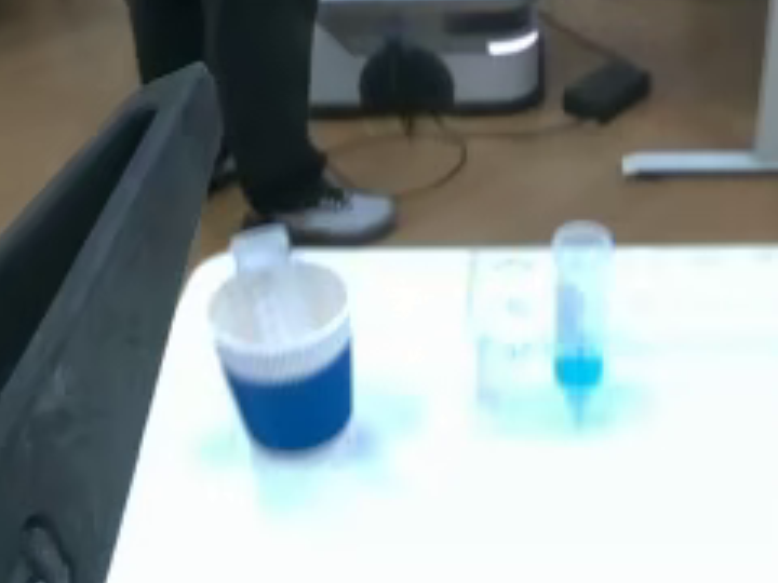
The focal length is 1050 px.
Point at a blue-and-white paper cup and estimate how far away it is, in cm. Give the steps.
Pixel: (286, 374)
Opposite edges: (224, 371), (352, 346)
Apparent size = √((352 - 224)² + (371 - 346)²) = 130 px
Actual size ≈ 6.4 cm
Depth = focal length · actual size / apparent size = 1050 · 6.4 / 130 = 51.7 cm
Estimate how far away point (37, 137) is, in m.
2.275
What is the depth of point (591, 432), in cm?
58.4
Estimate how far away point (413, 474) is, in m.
0.559
